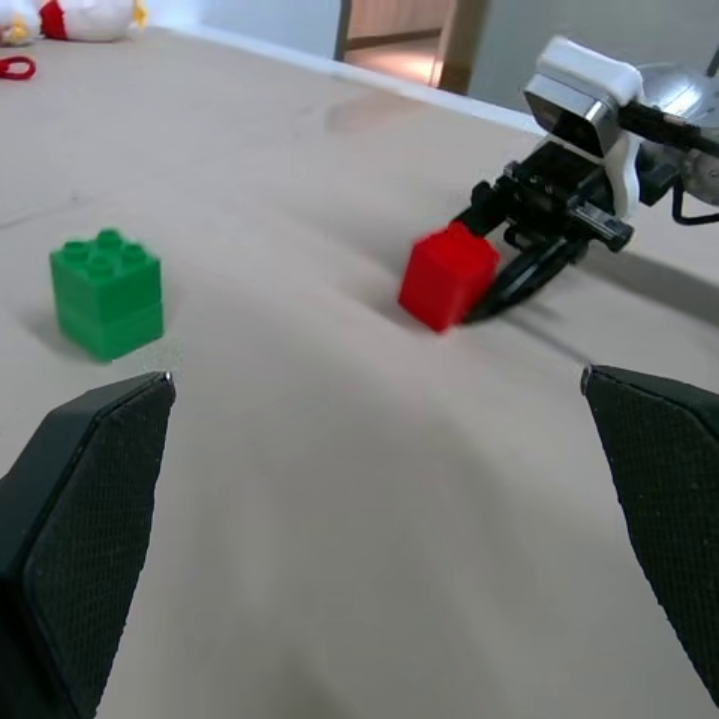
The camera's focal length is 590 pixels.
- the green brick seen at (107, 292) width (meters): 0.043
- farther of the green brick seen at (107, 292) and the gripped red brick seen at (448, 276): gripped red brick
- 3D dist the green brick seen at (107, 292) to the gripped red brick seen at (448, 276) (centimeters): 14.9
